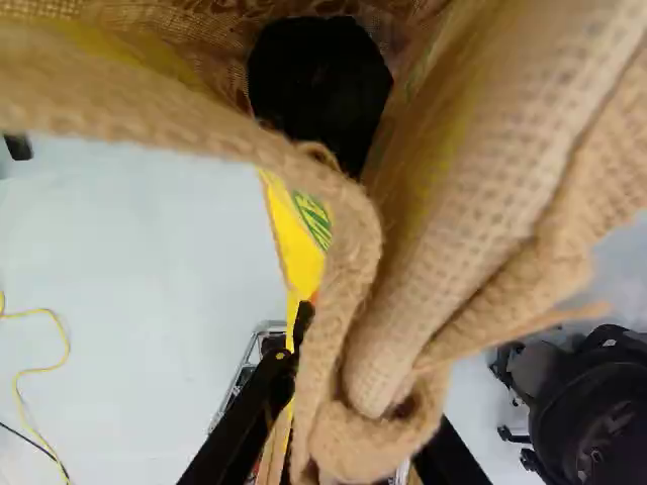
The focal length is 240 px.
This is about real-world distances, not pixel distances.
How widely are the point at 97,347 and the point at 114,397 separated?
1.024ft

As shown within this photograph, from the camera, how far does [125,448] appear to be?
4.396ft

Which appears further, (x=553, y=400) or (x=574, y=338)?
(x=574, y=338)

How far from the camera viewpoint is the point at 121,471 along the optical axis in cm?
139.1

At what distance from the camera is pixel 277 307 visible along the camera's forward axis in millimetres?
1137

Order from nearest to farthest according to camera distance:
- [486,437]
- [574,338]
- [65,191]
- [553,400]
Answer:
[553,400], [65,191], [574,338], [486,437]

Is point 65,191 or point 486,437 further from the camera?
point 486,437

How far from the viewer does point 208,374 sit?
4.006ft

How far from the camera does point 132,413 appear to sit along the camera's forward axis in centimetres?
127.4

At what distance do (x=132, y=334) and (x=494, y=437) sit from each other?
6.847ft

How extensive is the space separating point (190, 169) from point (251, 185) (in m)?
0.245

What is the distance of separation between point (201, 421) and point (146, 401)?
0.307m

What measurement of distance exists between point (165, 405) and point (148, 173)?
1.177 m

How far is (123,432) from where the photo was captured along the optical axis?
1.310 meters

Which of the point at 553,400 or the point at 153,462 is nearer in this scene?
the point at 553,400

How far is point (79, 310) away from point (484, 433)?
2268 mm

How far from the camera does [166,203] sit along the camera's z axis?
998mm

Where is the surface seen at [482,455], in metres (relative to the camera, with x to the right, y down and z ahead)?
(0.926, 1.247, 1.458)

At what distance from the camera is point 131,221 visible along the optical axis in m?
1.011

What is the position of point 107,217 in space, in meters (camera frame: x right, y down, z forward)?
(-0.942, -0.147, 1.003)

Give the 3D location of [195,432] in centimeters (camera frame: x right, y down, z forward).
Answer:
(-75.4, 99.7, 132.1)

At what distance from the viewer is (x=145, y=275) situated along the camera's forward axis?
42.33 inches

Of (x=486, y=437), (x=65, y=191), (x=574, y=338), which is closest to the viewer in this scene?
(x=65, y=191)
